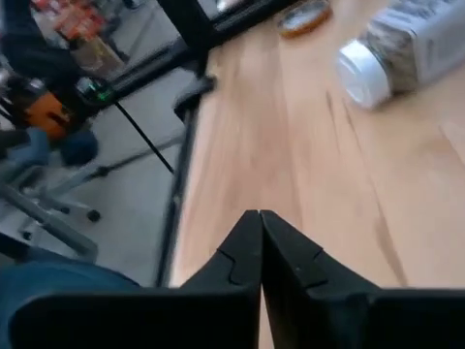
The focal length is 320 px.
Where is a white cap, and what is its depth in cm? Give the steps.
Pixel: (362, 74)
Edge pixels: (344, 46), (380, 103)
Size in pixels = sqrt((380 - 344)^2 + (103 - 46)^2) = 67 px
Physical size ≈ 4.3 cm
Depth = focal length * physical size / size in pixels = 320 * 4.3 / 67 = 20.5 cm
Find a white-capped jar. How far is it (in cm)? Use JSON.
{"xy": [424, 34], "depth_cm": 17.8}
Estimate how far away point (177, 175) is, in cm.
28.8
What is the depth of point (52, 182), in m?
2.15
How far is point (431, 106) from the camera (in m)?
0.19
